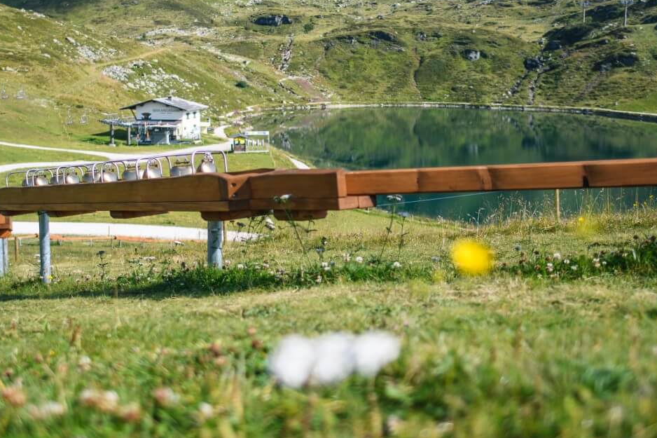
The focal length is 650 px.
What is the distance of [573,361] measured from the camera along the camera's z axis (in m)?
3.36

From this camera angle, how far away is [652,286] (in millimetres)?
6738

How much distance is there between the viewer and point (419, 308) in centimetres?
595

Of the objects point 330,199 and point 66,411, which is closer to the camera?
point 66,411

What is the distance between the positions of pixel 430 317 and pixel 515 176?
10.2 ft

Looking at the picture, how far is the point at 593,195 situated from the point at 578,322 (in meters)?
29.1

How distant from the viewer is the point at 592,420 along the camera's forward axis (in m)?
2.54

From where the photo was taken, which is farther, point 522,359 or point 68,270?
point 68,270

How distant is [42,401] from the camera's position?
10.6ft

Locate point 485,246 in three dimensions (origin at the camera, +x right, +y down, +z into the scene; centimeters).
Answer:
(282, 44, 1222)

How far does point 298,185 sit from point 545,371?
497 cm

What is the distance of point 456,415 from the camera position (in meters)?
2.82

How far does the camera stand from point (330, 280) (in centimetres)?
861

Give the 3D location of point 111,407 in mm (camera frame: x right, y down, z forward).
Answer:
(-1001, 851, 3005)

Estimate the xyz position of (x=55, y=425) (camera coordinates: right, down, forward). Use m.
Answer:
(-1.24, 0.92, 2.95)

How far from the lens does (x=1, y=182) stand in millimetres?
42793

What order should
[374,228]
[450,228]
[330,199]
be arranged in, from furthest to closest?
[374,228] → [450,228] → [330,199]

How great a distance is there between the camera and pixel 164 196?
28.8 ft

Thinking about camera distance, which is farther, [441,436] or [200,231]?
[200,231]

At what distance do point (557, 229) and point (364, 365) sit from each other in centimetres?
1281

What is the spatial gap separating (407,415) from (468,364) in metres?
0.53

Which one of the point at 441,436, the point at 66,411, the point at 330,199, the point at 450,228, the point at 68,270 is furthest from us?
the point at 450,228

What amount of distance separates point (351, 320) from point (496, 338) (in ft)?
4.88
